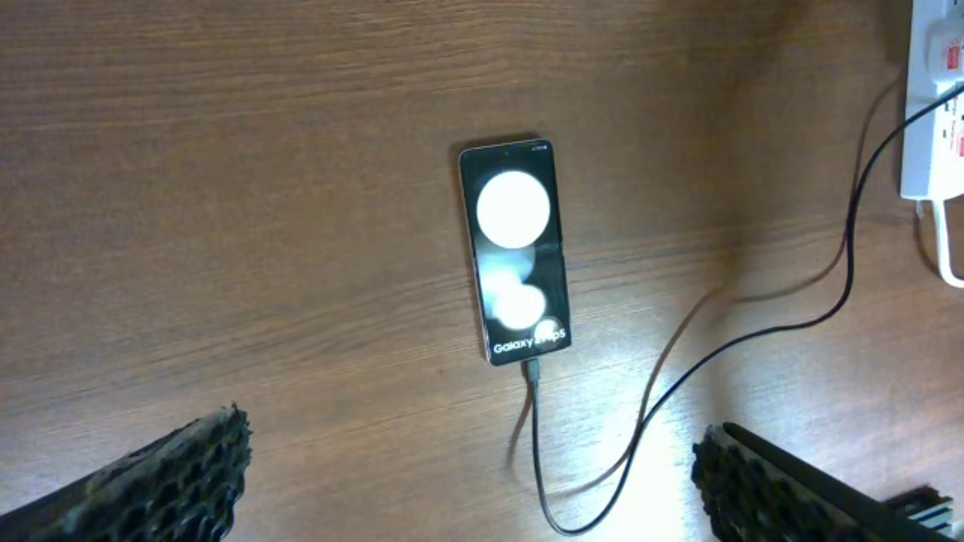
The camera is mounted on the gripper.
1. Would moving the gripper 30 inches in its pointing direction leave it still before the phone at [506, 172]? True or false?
false
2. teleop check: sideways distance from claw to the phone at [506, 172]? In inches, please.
0.7 inches to the right
